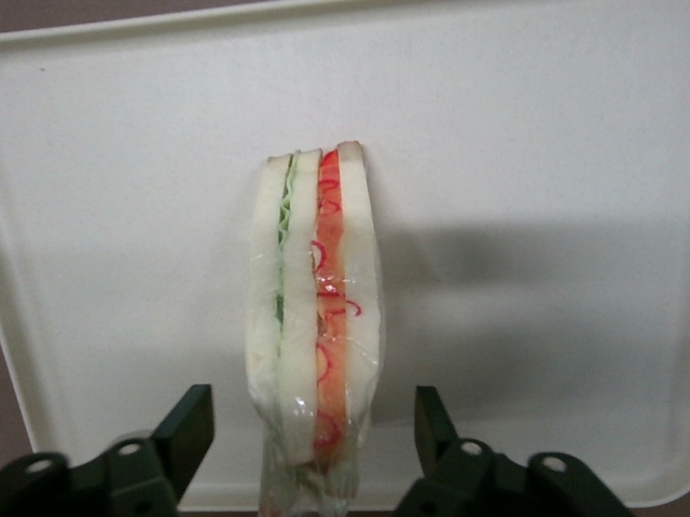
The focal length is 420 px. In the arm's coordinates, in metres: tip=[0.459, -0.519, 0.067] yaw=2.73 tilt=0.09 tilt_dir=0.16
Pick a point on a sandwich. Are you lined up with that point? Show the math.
Sandwich: pixel (316, 323)
Going straight down, the gripper lands at: (316, 397)
Offset right in the picture ≈ 0.003 m
Offset up in the picture ≈ 0.035 m
Picture right, in the arm's axes = (cos(yaw), sin(yaw)) = (cos(2.73), sin(2.73)) = (-0.916, 0.400)
Picture up, in the arm's axes = (-sin(yaw), cos(yaw)) = (-0.400, -0.916)
Move = offset right × picture right + offset up × picture up = 0.003 × (-0.916, 0.400) + 0.035 × (-0.400, -0.916) = (-0.017, -0.031) m
Target = tip + move = (0.459, -0.519) + (-0.017, -0.031) = (0.442, -0.550) m
Distance to move = √((-0.017)² + (-0.031)²) = 0.035 m
Lined up (within 0.02 m)? 0.035 ≥ 0.02, so no
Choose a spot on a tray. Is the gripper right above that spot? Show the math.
Tray: pixel (538, 141)
Going straight down, the gripper lands at: (316, 397)
Offset right in the picture ≈ 0.098 m
Offset up in the picture ≈ 0.100 m
Picture right, in the arm's axes = (cos(yaw), sin(yaw)) = (cos(2.73), sin(2.73)) = (-0.916, 0.400)
Picture up, in the arm's axes = (-sin(yaw), cos(yaw)) = (-0.400, -0.916)
Move = offset right × picture right + offset up × picture up = 0.098 × (-0.916, 0.400) + 0.100 × (-0.400, -0.916) = (-0.130, -0.052) m
Target = tip + move = (0.459, -0.519) + (-0.130, -0.052) = (0.329, -0.571) m
Distance to move = √((-0.130)² + (-0.052)²) = 0.140 m
Lined up (within 0.02 m)? 0.140 ≥ 0.02, so no
